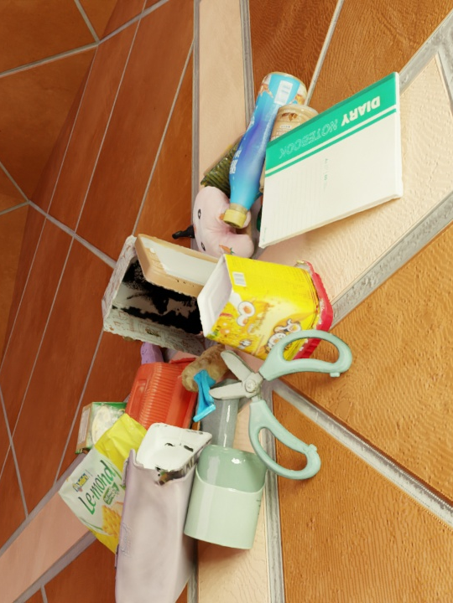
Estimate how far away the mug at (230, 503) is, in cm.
90.9
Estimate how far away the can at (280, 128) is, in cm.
101.2
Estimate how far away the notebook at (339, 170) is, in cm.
89.4
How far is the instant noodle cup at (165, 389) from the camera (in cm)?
119.2
